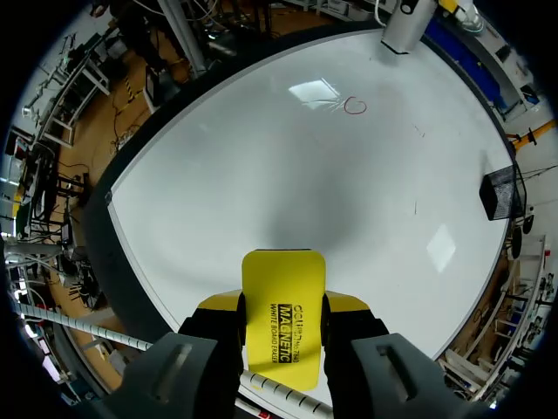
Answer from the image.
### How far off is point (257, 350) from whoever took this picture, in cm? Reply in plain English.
In camera coordinates, point (257, 350) has a depth of 8.5 cm.

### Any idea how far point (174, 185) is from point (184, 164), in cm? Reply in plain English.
The 3D distance between point (174, 185) and point (184, 164) comes to 2.9 cm.

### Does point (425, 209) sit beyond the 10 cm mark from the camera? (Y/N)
Y

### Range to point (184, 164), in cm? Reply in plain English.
Point (184, 164) has a depth from the camera of 20.2 cm.

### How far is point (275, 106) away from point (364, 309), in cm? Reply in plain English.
The Euclidean distance from point (275, 106) to point (364, 309) measures 23.4 cm.

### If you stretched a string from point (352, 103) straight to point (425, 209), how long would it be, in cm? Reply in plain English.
Straight-line distance, point (352, 103) to point (425, 209): 17.4 cm.

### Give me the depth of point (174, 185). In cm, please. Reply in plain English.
Looking through the camera, point (174, 185) is about 19.9 cm away.

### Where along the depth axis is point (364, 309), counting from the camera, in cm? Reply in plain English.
The range from the camera to point (364, 309) is 7.3 cm.

